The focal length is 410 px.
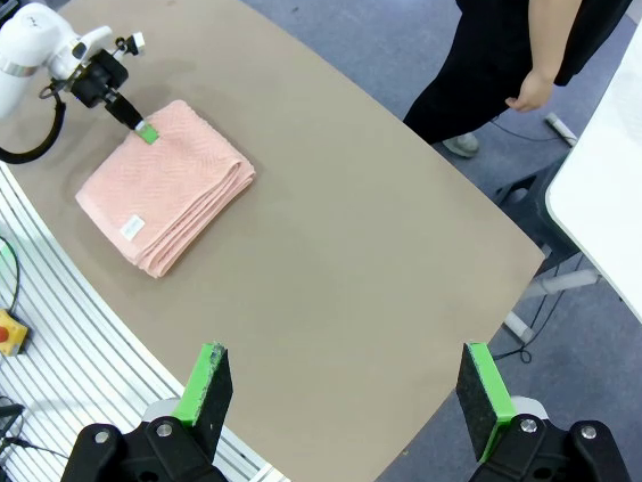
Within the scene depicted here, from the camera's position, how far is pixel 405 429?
24.44 inches

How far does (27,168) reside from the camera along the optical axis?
66.4cm

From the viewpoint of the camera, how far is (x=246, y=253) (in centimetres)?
66.4

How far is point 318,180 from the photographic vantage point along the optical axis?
2.303 ft

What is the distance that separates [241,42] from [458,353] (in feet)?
2.355

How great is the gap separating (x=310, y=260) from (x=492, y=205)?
1.166ft

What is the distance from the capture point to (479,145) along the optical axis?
1.809 m

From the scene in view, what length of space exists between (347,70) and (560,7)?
4.375 feet

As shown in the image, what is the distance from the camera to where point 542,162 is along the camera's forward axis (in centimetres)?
182.5

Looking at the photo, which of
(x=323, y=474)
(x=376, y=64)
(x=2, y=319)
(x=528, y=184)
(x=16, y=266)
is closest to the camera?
(x=323, y=474)

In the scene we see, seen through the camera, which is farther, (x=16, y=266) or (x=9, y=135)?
(x=16, y=266)

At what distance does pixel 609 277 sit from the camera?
0.726m

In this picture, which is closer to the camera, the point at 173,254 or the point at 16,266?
the point at 173,254

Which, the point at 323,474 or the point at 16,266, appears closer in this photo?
the point at 323,474

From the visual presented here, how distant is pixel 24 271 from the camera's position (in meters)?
0.754

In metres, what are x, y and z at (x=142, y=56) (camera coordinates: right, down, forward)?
(-0.368, -0.379, 0.734)

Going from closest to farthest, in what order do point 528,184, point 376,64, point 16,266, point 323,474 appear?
1. point 323,474
2. point 16,266
3. point 528,184
4. point 376,64

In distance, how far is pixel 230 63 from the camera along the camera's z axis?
742 millimetres

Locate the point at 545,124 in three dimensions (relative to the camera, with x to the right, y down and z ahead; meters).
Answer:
(1.176, -0.614, 1.879)

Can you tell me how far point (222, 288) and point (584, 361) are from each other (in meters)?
1.776

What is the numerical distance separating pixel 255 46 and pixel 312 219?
14.96 inches

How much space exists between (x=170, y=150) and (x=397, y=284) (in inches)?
17.21

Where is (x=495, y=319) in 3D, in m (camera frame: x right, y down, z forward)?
(0.309, 0.139, 0.674)
